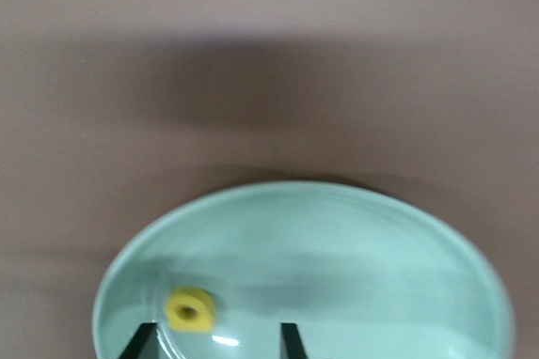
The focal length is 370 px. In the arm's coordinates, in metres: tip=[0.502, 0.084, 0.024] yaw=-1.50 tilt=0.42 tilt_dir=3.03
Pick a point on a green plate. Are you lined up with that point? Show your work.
Green plate: at (360, 256)
Where the gripper would land: (224, 297)
Offset right in the picture ≈ 0.065 m
Offset up in the picture ≈ 0.027 m
Picture right, in the arm's axes = (cos(yaw), sin(yaw)) = (cos(-1.50), sin(-1.50)) = (0.071, -0.997)
Picture up, in the arm's axes = (-sin(yaw), cos(yaw)) = (0.997, 0.071)
Move = offset right × picture right + offset up × picture up = 0.065 × (0.071, -0.997) + 0.027 × (0.997, 0.071) = (0.032, -0.063) m
Goal = tip + move = (0.502, 0.084) + (0.032, -0.063) = (0.534, 0.021) m
Distance to move = √(0.032² + (-0.063)²) = 0.071 m
Lined up (within 0.02 m)? 0.071 ≥ 0.02, so no
